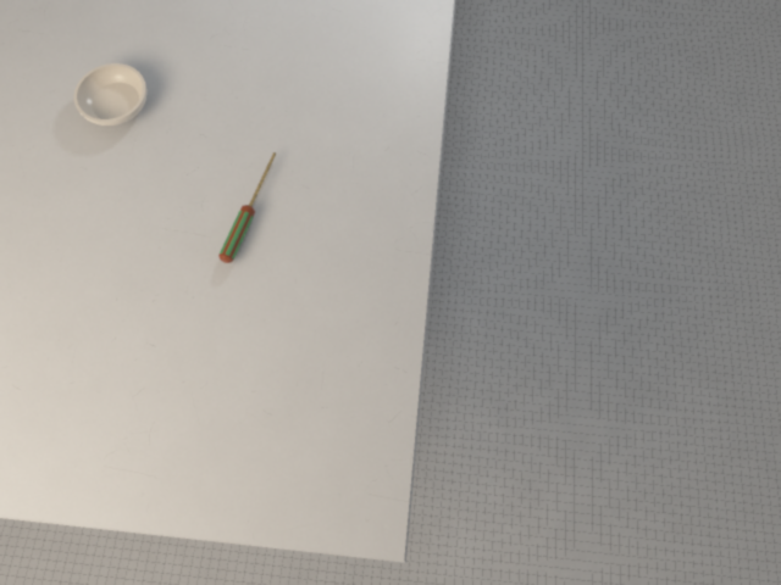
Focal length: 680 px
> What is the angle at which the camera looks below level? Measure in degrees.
69
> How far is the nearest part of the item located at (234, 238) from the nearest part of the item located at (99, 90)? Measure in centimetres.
16.2
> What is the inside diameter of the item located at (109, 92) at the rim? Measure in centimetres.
7.5
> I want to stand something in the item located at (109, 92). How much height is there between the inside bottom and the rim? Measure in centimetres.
1.7
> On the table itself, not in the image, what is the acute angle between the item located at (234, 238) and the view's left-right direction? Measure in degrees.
71
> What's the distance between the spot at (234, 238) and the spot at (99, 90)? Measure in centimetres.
26.7
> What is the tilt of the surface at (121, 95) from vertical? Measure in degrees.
90
